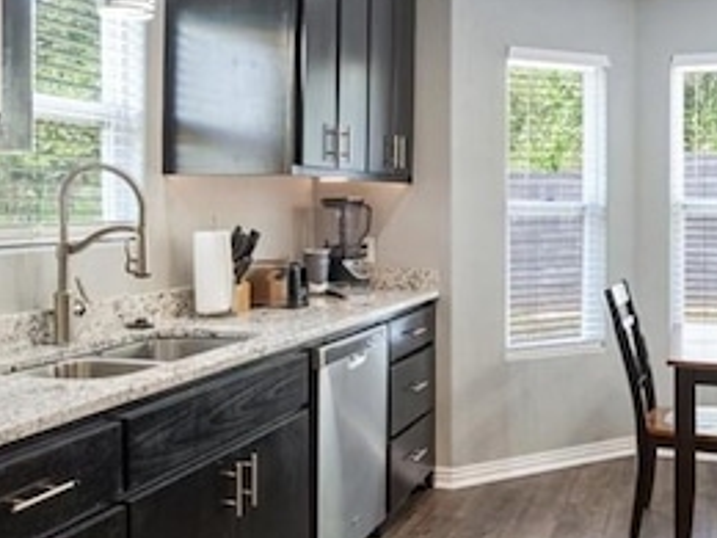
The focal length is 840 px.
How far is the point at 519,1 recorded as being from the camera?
4.17 metres

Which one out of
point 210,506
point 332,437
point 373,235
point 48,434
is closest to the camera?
point 48,434

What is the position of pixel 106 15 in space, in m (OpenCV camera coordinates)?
(-0.64, -0.66, 2.24)

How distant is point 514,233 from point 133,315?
207 cm

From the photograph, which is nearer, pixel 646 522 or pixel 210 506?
pixel 210 506

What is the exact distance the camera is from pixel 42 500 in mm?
1721

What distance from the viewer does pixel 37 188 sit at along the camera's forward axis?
2625 millimetres

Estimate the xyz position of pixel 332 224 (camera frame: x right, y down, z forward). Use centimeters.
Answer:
(-11, -22, 412)

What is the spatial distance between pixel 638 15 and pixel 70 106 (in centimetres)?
310

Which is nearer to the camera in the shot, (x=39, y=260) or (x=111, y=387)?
(x=111, y=387)

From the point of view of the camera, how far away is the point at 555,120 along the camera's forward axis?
14.2ft

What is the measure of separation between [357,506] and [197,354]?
41.4 inches

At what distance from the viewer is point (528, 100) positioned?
14.0ft

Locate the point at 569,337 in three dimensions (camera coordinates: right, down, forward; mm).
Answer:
(1137, 363, 4415)

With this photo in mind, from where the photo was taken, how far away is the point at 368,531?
3.30 m

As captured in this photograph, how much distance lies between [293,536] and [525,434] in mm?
1890

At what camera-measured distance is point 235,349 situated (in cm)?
238

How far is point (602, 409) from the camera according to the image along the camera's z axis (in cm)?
447

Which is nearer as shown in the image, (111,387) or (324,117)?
(111,387)

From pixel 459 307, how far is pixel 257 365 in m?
1.78

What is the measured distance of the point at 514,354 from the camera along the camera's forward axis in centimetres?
425

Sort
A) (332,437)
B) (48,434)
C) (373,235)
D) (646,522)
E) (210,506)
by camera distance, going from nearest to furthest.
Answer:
1. (48,434)
2. (210,506)
3. (332,437)
4. (646,522)
5. (373,235)

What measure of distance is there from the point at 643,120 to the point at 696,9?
65cm
